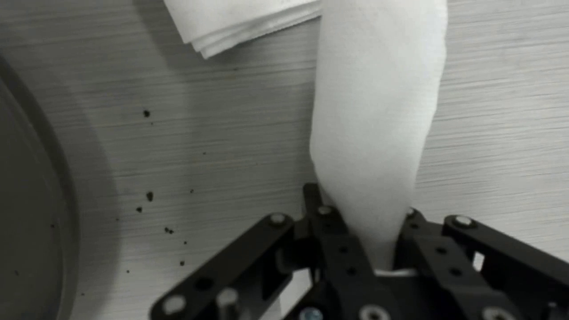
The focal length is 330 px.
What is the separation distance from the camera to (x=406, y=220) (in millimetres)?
126

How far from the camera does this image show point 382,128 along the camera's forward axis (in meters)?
0.13

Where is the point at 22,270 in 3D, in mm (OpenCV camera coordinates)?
(-188, 79, 234)

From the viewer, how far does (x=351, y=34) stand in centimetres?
12.7

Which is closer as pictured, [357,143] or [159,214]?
[357,143]

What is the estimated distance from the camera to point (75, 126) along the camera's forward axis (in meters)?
0.20

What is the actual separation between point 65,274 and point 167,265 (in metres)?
0.08

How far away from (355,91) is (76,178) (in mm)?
192

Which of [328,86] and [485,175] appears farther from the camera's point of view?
[485,175]

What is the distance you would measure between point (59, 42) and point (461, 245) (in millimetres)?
228

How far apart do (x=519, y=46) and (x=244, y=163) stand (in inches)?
7.40

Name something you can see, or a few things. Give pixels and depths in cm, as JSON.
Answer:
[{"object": "pan", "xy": [27, 200], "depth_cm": 21.5}, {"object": "cloth", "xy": [378, 111], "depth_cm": 12.8}]

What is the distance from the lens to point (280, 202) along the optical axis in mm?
232

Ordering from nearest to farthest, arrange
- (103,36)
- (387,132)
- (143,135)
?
(387,132)
(103,36)
(143,135)

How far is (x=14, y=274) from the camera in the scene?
23.5cm

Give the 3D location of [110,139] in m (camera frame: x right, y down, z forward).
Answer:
(-0.112, -0.014, 0.209)

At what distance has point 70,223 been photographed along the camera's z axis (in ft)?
0.57

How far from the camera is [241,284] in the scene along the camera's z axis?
9.1 centimetres
